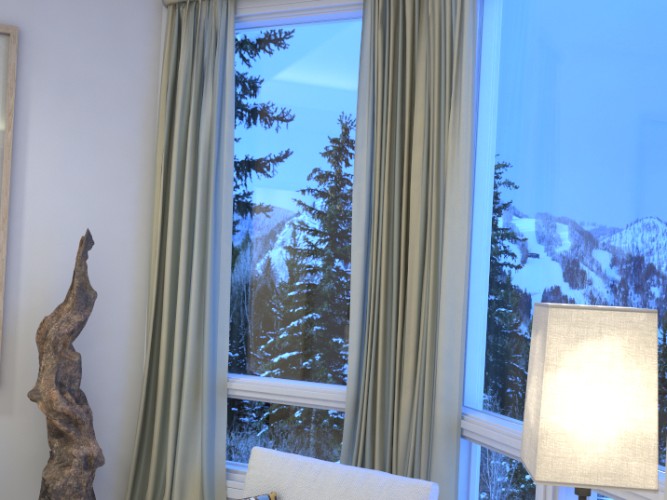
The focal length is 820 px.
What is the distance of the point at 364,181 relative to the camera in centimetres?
309

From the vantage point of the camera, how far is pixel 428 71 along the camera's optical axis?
293 centimetres

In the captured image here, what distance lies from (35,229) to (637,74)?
93.9 inches

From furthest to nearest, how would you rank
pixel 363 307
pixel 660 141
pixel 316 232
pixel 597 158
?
1. pixel 316 232
2. pixel 363 307
3. pixel 597 158
4. pixel 660 141

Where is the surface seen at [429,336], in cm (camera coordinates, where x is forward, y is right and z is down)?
(282, 33, 30)

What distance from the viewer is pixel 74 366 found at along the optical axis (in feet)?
10.5

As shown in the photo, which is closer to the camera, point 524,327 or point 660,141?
point 660,141

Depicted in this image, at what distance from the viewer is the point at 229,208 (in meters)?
3.36

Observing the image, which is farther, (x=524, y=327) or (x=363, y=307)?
(x=363, y=307)

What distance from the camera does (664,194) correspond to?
1.98 m

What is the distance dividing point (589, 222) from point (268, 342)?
60.2 inches

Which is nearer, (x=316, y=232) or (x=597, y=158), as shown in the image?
(x=597, y=158)

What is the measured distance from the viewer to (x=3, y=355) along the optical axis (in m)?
3.32

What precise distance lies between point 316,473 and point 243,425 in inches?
40.2

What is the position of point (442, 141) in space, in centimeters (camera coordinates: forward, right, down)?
(283, 37, -37)

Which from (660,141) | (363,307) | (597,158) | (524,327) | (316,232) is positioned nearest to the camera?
(660,141)

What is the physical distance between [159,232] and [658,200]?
2.06 meters

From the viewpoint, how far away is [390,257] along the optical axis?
3.06m

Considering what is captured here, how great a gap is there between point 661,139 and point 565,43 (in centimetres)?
53

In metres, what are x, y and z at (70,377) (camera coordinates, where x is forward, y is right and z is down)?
(3.21, -1.03, 0.50)

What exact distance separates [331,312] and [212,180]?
2.34ft

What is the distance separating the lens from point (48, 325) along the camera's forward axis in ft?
10.4

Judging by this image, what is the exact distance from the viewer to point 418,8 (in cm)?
302
